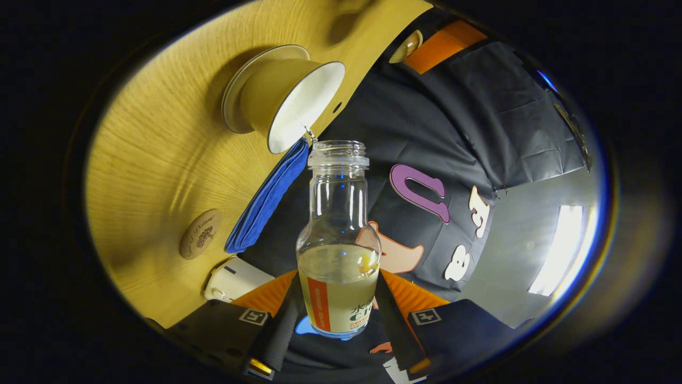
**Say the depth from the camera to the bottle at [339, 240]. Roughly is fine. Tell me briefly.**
The camera is 10 centimeters from the bottle at [339, 240].

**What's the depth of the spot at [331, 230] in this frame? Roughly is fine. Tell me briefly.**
Maybe 10 centimeters.

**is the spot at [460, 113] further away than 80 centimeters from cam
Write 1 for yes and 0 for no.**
0

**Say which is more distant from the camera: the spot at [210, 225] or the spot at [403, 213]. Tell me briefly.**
The farther one is the spot at [403, 213].

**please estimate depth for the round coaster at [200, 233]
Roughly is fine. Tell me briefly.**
That's 20 centimeters.

